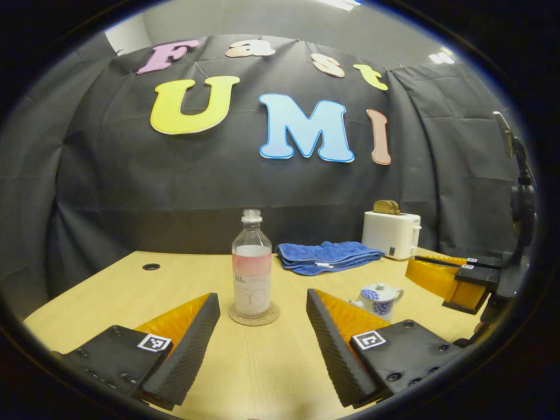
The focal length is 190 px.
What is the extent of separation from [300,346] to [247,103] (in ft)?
2.598

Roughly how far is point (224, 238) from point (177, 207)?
202 millimetres

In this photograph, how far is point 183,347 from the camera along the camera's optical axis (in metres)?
0.059

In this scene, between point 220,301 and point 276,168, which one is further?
point 276,168

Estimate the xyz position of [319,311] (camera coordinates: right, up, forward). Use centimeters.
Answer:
(2.9, -7.5, 10.4)

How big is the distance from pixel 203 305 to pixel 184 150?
23.46 inches

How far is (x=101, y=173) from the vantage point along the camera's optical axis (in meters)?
0.454

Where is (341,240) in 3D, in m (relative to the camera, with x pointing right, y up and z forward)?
(0.247, -0.133, 0.704)

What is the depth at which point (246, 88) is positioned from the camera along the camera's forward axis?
57.9 cm

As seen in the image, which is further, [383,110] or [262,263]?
[383,110]

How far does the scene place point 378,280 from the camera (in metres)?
0.416

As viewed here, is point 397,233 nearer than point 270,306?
No

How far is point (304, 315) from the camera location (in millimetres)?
292

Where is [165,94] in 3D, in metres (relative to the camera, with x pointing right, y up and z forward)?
(-0.437, 0.541, 0.503)

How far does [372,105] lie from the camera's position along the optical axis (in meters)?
0.727

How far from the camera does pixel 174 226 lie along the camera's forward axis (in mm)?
565

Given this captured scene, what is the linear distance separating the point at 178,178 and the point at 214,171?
0.424 ft

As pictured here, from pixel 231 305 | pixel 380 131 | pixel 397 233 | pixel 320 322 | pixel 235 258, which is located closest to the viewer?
pixel 320 322

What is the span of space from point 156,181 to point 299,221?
20.70 inches

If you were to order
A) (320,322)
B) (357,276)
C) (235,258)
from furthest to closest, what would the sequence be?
(357,276) → (235,258) → (320,322)

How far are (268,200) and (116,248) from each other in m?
0.637

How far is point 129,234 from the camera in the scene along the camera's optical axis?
1.705 feet

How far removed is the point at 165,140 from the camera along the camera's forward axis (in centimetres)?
52.2
